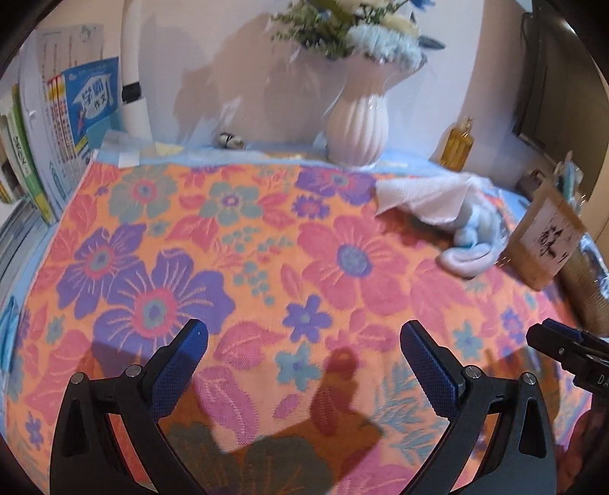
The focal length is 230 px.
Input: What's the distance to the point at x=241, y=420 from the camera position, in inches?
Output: 4.0
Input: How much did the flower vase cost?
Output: I can't tell the vase's price from the photo.
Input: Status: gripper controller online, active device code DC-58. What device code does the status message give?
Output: The device code is DC-58.
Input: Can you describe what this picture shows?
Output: A table covered with a bright orange floral cloth has a pale ribbed vase of flowers at the back, books on the left, and a soft grey-blue item, a small amber bottle and a dark screen on the right, with black gripper fingers in the foreground.
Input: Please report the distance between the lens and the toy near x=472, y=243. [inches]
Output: 7.6
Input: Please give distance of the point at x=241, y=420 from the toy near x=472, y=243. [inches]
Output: 9.8
